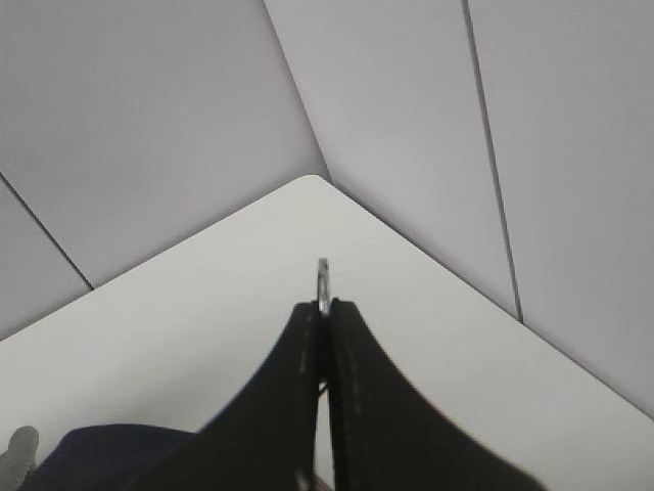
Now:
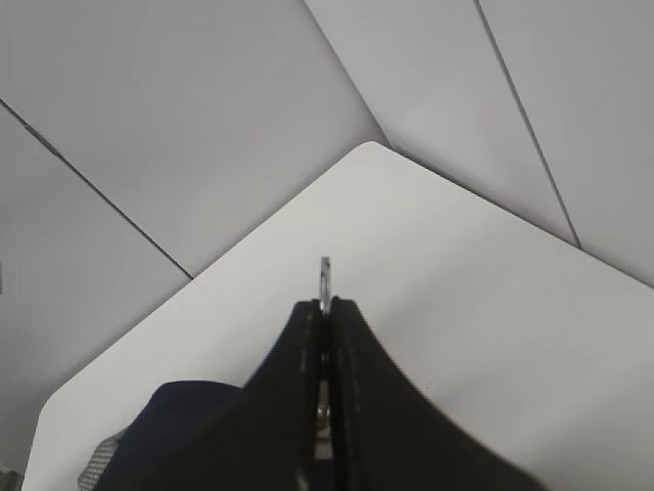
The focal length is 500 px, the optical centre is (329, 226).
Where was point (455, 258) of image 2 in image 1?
[394, 312]
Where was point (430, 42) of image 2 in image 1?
[408, 90]
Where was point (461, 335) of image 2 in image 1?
hidden
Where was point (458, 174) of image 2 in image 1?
[402, 224]
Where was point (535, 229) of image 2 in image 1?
[478, 295]
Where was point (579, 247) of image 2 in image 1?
[521, 320]
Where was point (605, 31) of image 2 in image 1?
[616, 118]
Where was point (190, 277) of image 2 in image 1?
[90, 287]
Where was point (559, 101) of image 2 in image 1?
[540, 177]
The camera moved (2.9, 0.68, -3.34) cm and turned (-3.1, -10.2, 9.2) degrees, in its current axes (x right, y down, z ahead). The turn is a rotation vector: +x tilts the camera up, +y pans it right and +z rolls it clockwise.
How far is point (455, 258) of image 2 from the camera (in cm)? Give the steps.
Same point in image 1: (394, 312)
Lens distortion: small
With the camera's turn undone = (394, 312) rotated by (3.1, 10.2, -9.2) degrees = (498, 268)
Shift in x = 498 - 455 = 43 px
Pixels from centre = 498 - 329 = 169 px
Depth = (focal length · move right - pixels from centre · move ahead) / shift = (500 · 2.9 - 169 · (-3.34)) / 43 = (1450 - (-564.46)) / 43 = 2014.46 / 43 = 46.8 cm
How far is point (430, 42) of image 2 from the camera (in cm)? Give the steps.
Same point in image 1: (408, 90)
Lens distortion: small
With the camera's turn undone = (408, 90) rotated by (3.1, 10.2, -9.2) degrees = (478, 35)
Shift in x = 478 - 430 = 48 px
Pixels from centre = 478 - 329 = 149 px
Depth = (focal length · move right - pixels from centre · move ahead) / shift = (500 · 2.9 - 149 · (-3.34)) / 48 = (1450 - (-497.66)) / 48 = 1947.66 / 48 = 40.6 cm
